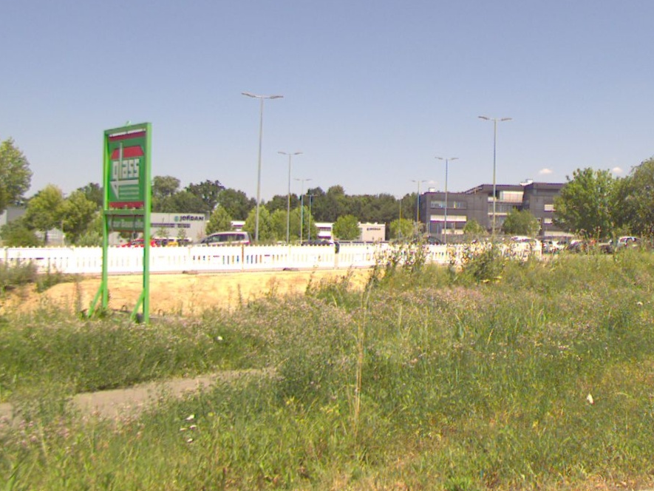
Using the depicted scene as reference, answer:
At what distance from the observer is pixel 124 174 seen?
13.4 meters

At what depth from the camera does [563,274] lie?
66.5 feet

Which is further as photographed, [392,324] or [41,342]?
[392,324]

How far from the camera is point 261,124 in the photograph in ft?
155

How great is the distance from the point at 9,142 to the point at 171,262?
167 ft

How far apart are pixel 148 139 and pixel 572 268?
13.2 metres

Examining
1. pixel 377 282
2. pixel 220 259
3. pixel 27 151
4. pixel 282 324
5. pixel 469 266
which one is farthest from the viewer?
pixel 27 151

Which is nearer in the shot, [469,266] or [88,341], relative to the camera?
[88,341]

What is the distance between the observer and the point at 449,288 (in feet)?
55.8

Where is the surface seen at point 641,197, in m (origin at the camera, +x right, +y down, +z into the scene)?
(27.13, -3.95, 60.51)

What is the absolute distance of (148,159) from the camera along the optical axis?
41.8ft

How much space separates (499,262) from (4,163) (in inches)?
2485

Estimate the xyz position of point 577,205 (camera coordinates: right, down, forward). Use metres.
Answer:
(27.00, -4.00, 76.28)

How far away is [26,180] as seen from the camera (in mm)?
74662

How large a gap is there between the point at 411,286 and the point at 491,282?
9.70ft

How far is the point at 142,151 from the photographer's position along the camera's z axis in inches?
509

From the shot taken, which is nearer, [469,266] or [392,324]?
[392,324]

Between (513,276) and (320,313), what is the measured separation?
7253mm

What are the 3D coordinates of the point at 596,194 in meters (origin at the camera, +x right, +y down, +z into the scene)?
(28.33, -5.06, 73.99)

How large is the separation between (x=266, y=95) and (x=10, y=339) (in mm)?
38098

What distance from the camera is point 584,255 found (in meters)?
22.0

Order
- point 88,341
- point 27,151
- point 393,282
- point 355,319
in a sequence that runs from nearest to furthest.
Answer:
point 88,341 < point 355,319 < point 393,282 < point 27,151

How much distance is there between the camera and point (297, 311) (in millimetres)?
13486
